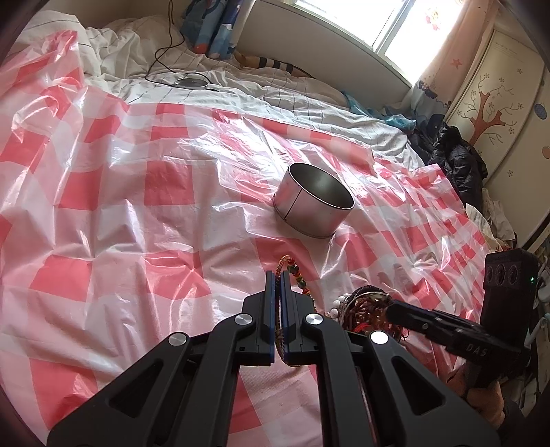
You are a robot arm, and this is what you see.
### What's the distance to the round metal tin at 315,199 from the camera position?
22.9 centimetres

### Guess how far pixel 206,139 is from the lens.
28.7 centimetres

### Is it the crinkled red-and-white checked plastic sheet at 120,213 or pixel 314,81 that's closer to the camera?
the crinkled red-and-white checked plastic sheet at 120,213

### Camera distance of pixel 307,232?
25.4 centimetres

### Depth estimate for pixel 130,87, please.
35.4 centimetres

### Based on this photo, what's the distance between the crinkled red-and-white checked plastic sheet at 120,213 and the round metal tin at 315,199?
20.4 centimetres

